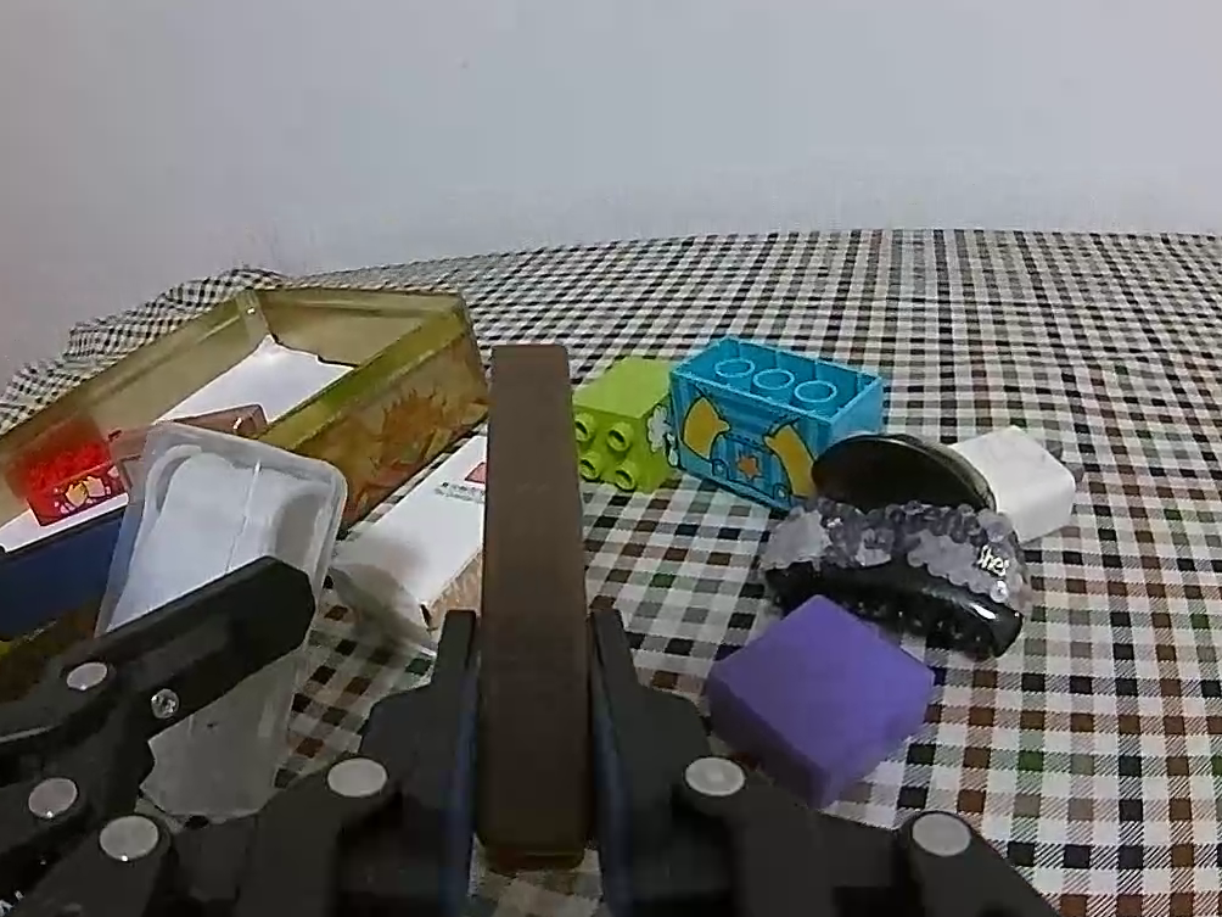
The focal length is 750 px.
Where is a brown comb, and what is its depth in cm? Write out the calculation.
Position in the image: (533, 574)
Edge pixels: (478, 609), (589, 608)
Apparent size = sqrt((589 - 478)**2 + (609 - 608)**2) = 111 px
Physical size ~ 1.7 cm
Distance = focal length * physical size / apparent size = 750 * 1.7 / 111 = 11.5 cm
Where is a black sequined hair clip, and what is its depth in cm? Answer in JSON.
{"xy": [906, 562], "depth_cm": 16.1}
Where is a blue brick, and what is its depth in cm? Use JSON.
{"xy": [772, 409], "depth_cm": 21.0}
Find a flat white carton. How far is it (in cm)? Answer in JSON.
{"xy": [425, 531], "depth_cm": 22.5}
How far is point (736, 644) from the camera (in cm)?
18.8
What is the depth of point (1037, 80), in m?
0.334
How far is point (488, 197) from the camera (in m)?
0.511
